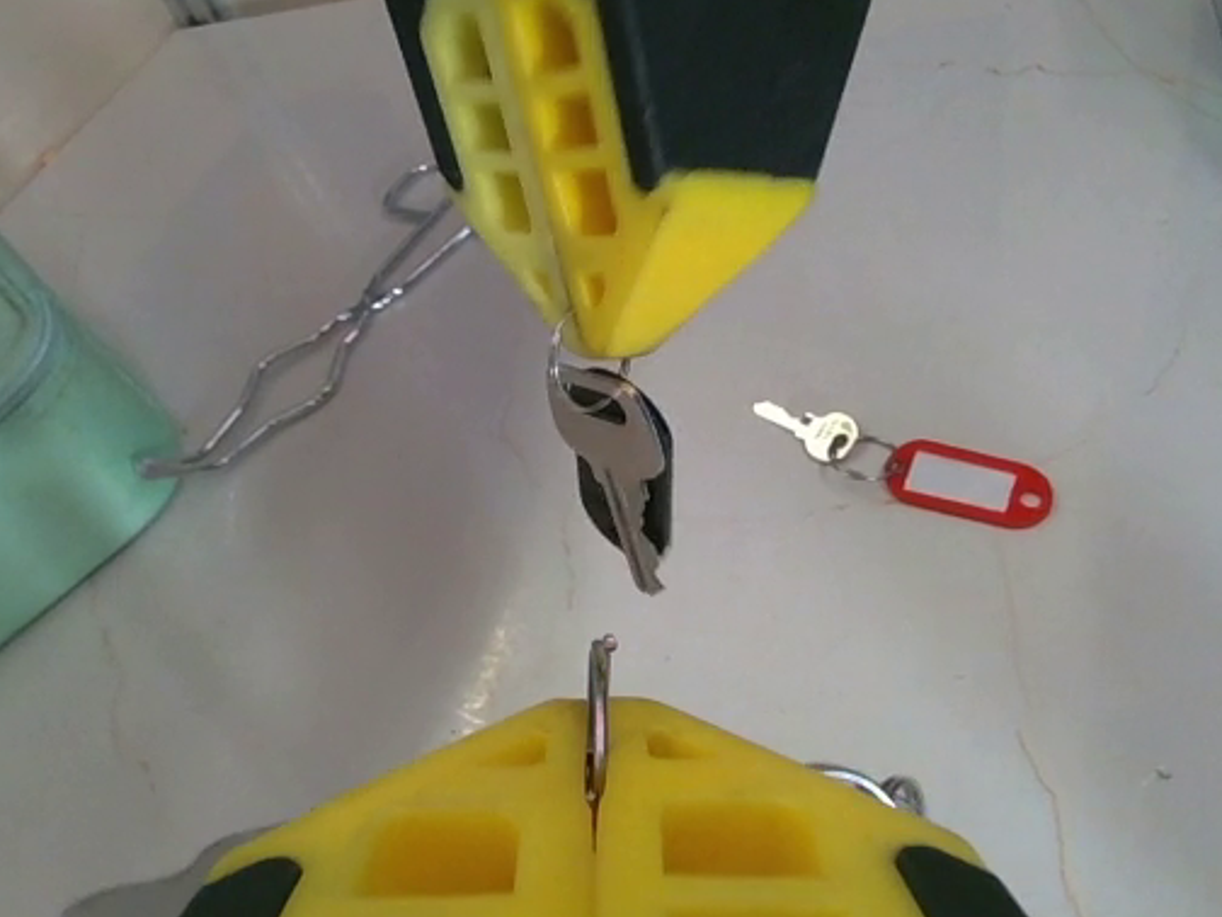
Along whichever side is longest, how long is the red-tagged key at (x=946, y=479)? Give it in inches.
1.9 inches
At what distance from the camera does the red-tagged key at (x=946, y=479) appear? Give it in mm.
293 millimetres
